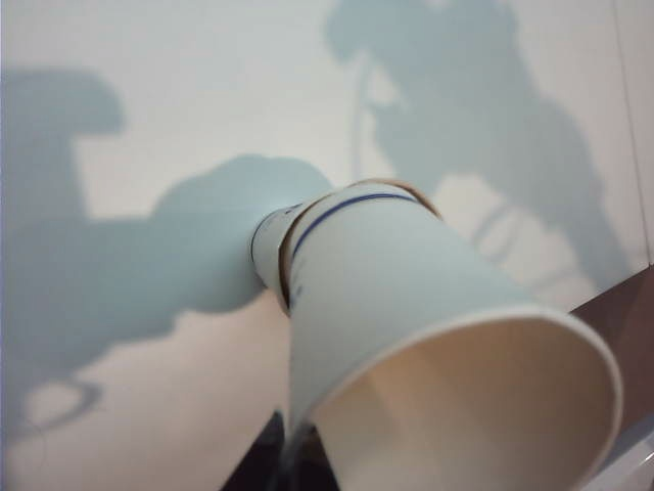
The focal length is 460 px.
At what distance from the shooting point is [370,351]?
0.077 meters

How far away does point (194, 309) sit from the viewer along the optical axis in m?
0.270

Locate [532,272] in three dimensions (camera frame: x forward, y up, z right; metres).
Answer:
(0.387, -0.022, 0.164)

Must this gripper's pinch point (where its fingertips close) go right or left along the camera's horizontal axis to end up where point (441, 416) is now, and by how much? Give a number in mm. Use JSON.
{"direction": "right", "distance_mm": 39}

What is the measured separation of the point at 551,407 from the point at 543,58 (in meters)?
0.345

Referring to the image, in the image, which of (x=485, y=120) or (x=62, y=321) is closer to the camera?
(x=62, y=321)

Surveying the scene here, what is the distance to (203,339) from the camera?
273 millimetres

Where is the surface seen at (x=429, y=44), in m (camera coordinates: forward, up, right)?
(0.325, 0.141, 0.066)

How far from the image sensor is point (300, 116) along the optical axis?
11.34 inches

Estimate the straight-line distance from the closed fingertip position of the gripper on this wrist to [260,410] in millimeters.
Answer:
211

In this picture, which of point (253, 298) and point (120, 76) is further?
point (253, 298)

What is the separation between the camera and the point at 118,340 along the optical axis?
0.831ft

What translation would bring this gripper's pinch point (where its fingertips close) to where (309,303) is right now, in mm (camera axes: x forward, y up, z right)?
(9, 25, 3)

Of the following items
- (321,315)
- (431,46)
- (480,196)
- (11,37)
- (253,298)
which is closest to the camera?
(321,315)

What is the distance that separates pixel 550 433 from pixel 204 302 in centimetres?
20.7

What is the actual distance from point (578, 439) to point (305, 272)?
0.072 metres

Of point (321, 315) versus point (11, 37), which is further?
point (11, 37)

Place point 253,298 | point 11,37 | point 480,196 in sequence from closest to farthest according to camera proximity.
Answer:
point 11,37 → point 253,298 → point 480,196

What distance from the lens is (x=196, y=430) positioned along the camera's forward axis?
0.906 feet

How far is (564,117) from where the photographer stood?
0.389 metres

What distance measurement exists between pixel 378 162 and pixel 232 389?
0.570ft

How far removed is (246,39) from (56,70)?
3.97 inches

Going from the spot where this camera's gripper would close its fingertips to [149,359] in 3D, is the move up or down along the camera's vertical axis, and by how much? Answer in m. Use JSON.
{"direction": "down", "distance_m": 0.025}

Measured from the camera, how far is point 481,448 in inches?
4.62

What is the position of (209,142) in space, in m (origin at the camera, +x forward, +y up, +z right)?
(0.266, 0.059, -0.072)

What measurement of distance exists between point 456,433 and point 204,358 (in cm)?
18.7

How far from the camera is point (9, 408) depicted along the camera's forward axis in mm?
234
